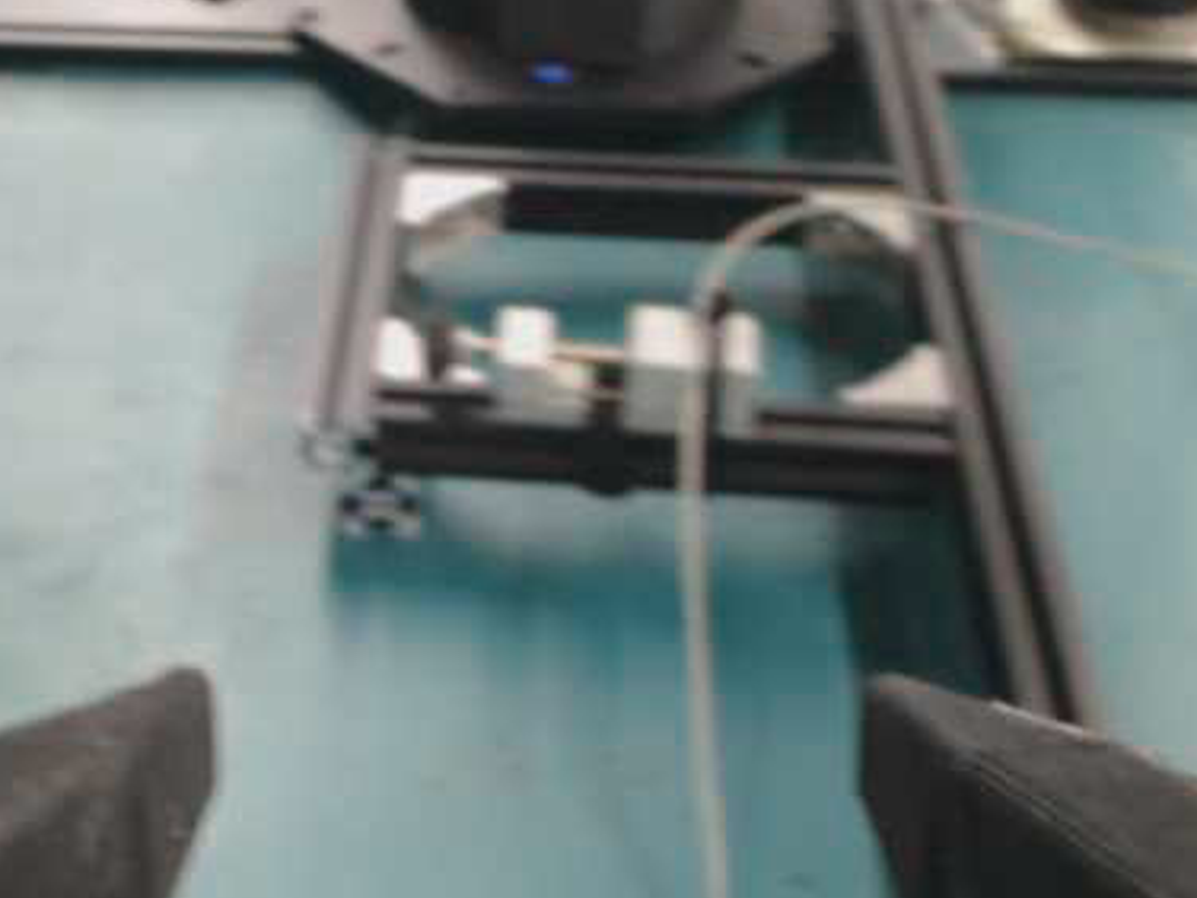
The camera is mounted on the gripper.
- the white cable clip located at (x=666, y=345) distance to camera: 52 centimetres
